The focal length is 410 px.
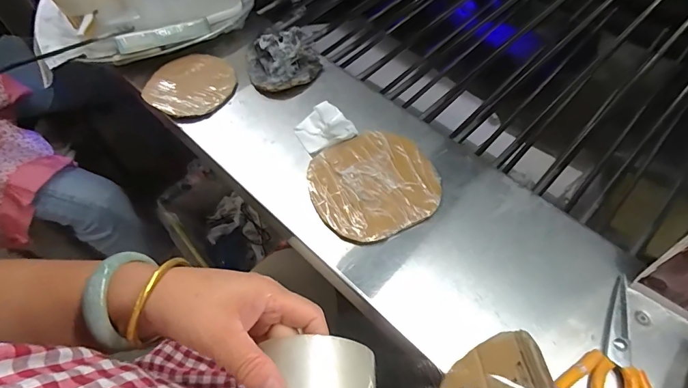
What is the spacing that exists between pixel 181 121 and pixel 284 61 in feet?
0.556

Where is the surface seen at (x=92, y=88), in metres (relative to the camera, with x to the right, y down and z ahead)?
(-0.573, -0.240, 0.928)

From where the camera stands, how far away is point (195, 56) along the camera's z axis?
0.642 meters

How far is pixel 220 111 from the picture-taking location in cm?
58.5

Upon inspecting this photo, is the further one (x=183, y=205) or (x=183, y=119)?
(x=183, y=205)

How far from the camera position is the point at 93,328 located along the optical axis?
0.899 feet

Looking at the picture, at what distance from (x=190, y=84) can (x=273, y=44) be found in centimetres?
14.4

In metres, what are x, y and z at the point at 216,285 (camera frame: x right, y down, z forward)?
(-0.084, 0.060, 0.268)

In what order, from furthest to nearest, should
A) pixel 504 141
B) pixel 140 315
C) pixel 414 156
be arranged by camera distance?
1. pixel 504 141
2. pixel 414 156
3. pixel 140 315

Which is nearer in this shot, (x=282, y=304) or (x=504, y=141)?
(x=282, y=304)

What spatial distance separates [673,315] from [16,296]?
596 mm

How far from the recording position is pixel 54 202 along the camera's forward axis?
0.815 meters

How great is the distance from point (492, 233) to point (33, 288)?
1.428ft

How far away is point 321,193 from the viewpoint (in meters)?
0.500

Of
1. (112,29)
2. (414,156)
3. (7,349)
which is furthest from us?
(112,29)

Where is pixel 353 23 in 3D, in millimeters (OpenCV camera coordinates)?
(25, -427, 1021)

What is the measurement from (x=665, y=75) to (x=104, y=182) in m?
1.352

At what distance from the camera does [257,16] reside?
2.580ft

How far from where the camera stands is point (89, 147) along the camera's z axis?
1.208 metres

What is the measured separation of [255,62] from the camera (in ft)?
2.046

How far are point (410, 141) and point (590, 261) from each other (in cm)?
25.3

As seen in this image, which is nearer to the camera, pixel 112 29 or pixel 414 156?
pixel 414 156

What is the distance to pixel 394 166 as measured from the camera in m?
0.511
